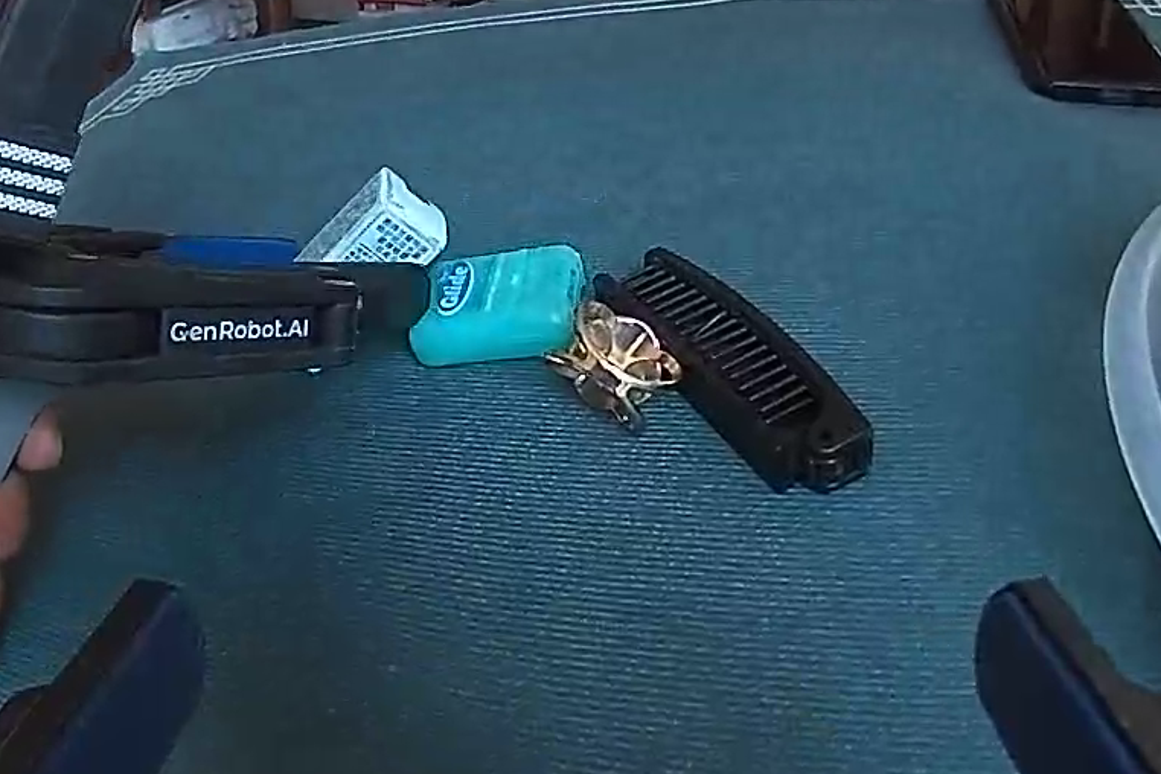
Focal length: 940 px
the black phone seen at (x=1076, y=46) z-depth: 38 cm.
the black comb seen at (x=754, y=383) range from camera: 23 cm.
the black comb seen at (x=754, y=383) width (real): 3 cm.
